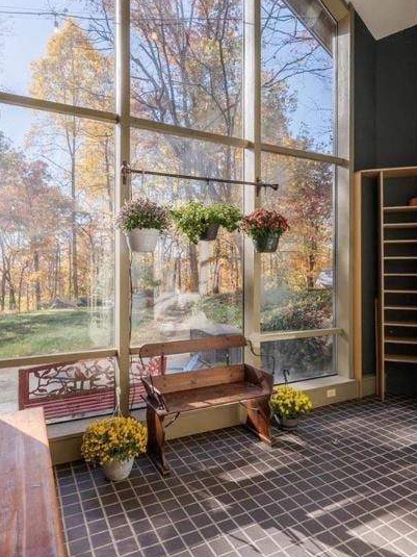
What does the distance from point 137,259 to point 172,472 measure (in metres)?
1.65

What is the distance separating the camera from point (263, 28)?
3.69m

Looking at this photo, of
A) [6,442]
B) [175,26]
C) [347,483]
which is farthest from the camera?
[175,26]

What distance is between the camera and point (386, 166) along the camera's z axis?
4273mm

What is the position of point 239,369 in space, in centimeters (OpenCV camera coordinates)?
(28, 82, 337)

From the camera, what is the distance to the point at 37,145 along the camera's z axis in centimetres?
273

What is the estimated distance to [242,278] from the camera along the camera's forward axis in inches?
142

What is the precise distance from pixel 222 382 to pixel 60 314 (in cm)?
149

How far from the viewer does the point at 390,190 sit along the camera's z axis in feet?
14.0

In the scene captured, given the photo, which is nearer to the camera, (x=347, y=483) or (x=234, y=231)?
(x=347, y=483)

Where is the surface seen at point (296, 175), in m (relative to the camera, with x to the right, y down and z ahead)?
(0.94, -1.11, 3.94)

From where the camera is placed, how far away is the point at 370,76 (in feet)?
14.1

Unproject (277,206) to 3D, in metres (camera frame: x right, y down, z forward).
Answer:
(0.71, -0.75, 3.80)

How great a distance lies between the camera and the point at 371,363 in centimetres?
431

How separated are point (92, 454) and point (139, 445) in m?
0.33

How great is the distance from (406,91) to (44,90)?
12.8 ft

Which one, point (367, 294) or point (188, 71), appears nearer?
point (188, 71)

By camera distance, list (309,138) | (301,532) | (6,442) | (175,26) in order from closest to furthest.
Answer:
(6,442), (301,532), (175,26), (309,138)

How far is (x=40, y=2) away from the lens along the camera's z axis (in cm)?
273

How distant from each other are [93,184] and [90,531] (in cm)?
234

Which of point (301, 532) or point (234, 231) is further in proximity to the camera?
point (234, 231)

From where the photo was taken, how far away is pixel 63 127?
9.22ft

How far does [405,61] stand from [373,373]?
3.60m
